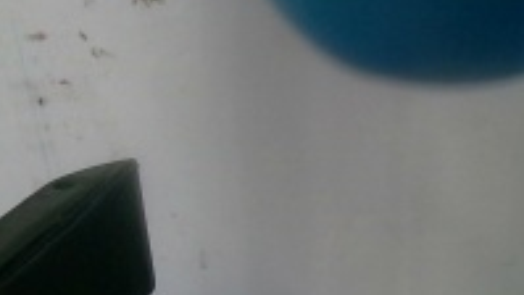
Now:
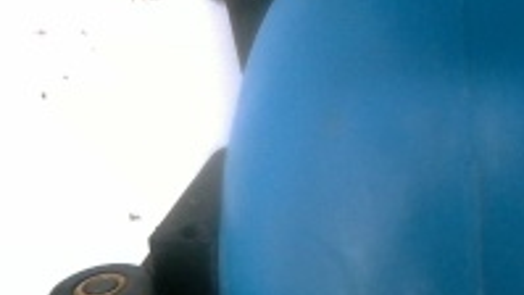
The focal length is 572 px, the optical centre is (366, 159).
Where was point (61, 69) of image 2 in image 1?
[57, 73]
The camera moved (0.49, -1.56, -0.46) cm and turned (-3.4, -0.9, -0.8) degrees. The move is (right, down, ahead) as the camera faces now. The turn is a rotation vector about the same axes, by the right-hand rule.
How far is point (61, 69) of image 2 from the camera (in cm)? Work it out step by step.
In image 1: (57, 73)
Lens distortion: small
With the camera's turn undone = (57, 73) rotated by (3.4, 0.9, 0.8) degrees = (67, 35)
Parallax in y = 35 - 69 = -34 px
Pixels from centre = 35 - 159 = -124 px
Depth = (focal length * move down - pixels from centre * move ahead) / parallax = (572 * (-1.56) - (-124) * (-0.46)) / (-34) = (-892.32 - 57.04) / (-34) = -949.36 / (-34) = 27.9 cm
